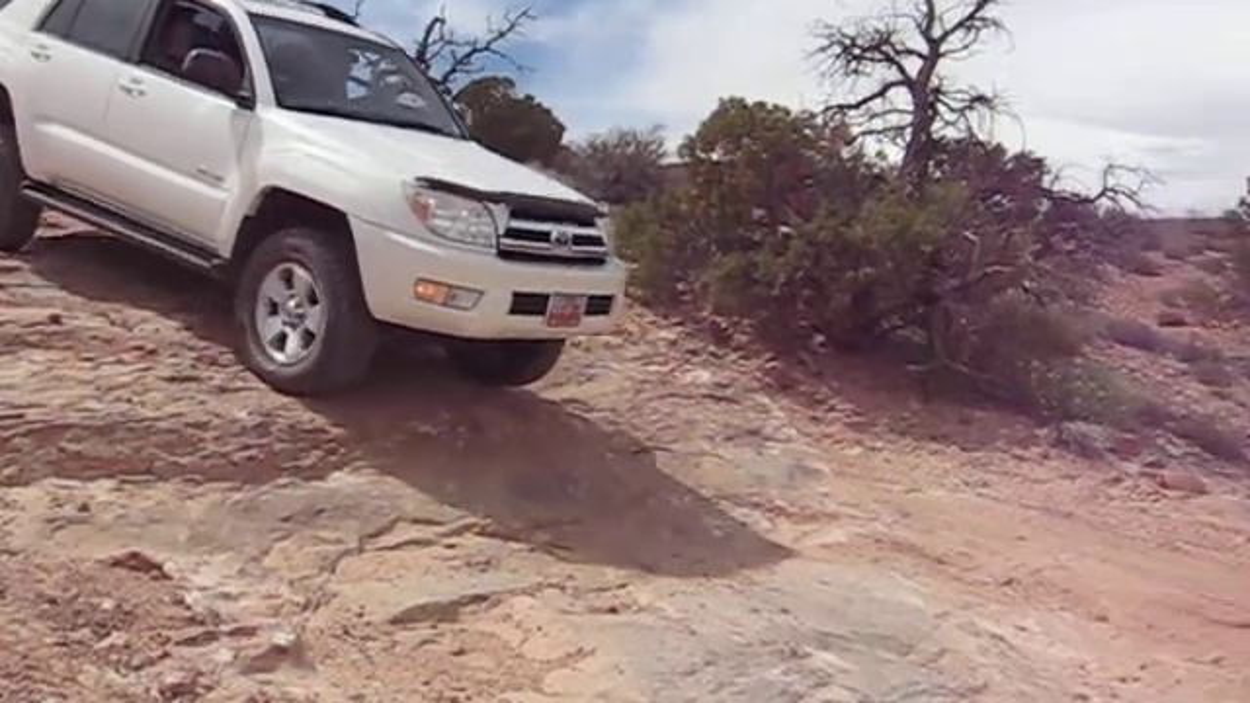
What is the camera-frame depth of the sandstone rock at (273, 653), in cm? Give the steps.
Edge pixels: (240, 666), (304, 645)
True size across the line of sight ≈ 23.6 cm
Size in pixels = √((304 − 240)² + (666 − 645)²) = 67 px
Focal length ≈ 1370 px
Distance from the camera = focal length × true size / size in pixels = 1370 × 23.6 / 67 = 482.6 cm
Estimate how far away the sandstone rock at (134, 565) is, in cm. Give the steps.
Edge pixels: (105, 559), (171, 577)
True size across the line of sight ≈ 26.6 cm
Size in pixels = √((171 − 105)² + (577 − 559)²) = 68 px
Distance from the camera = focal length × true size / size in pixels = 1370 × 26.6 / 68 = 535.9 cm
